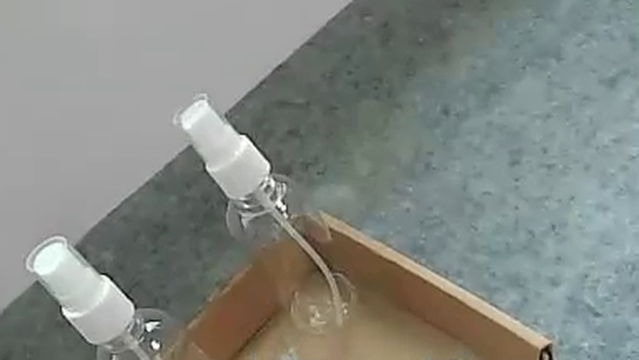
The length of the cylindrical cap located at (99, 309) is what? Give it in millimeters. 45 millimeters
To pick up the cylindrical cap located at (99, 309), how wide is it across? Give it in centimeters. 1.8 centimeters
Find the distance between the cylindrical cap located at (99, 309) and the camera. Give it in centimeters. 28.6 centimeters
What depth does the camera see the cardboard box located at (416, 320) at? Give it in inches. 15.1 inches
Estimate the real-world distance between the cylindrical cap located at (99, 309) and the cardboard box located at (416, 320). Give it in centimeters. 16.5 centimeters
